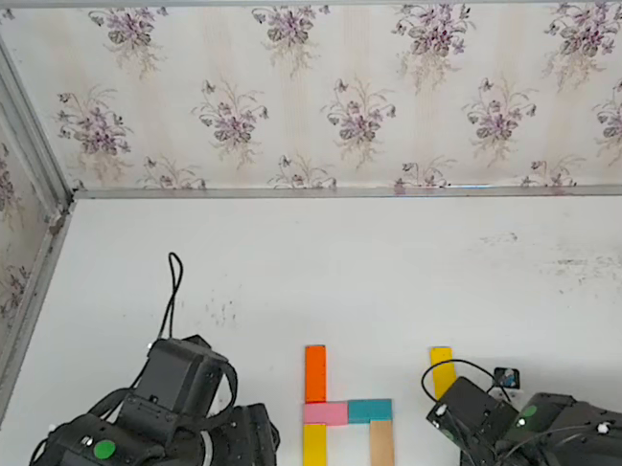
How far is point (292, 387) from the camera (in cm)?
98.0
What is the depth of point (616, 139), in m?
1.208
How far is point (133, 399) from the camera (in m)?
0.574
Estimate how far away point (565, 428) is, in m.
0.622
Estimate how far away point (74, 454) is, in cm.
51.2
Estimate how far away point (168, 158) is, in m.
1.210
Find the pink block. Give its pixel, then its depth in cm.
(313, 410), 96.1 cm
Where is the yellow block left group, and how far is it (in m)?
(315, 437), 0.933 m
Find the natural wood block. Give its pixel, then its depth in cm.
(383, 441), 92.5 cm
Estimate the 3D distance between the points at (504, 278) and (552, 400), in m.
0.481
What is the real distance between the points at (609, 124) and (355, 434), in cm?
67.3
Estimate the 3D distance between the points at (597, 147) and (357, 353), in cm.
56.4
